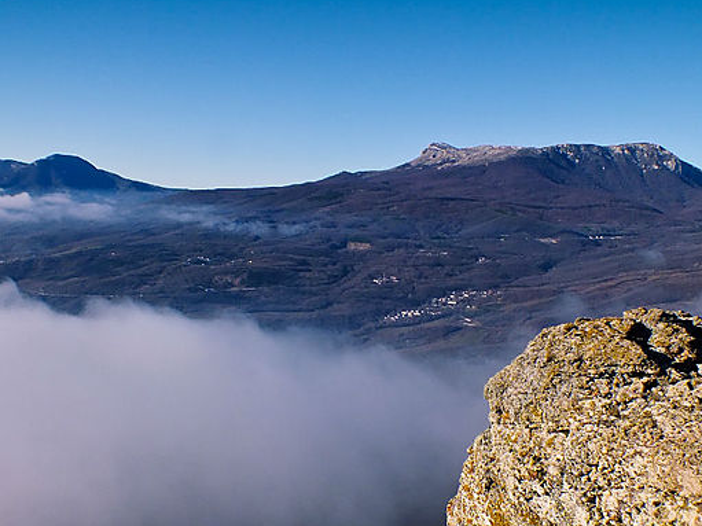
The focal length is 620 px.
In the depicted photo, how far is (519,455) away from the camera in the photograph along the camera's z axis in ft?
59.9

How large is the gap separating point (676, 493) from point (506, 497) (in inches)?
217

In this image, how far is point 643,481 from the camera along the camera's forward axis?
48.9 feet

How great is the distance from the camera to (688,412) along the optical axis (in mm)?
15340

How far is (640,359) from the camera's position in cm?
1753

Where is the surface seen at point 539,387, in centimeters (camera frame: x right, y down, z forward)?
(589, 399, 1904)

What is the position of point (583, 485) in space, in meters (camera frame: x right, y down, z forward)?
(6.28, 6.08, 16.32)

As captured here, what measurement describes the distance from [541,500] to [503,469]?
172cm

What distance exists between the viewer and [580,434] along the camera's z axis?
1700 centimetres

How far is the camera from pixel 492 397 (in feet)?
68.3

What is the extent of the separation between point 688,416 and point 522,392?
17.4ft

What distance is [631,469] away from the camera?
15316 mm

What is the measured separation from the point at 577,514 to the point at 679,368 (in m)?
5.10

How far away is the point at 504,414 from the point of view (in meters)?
19.8

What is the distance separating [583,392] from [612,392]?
32.9 inches

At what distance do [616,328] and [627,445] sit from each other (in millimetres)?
4597

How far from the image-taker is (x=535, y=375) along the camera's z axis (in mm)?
19613

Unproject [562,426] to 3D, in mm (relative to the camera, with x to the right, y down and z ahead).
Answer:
(6126, 4800, 17554)
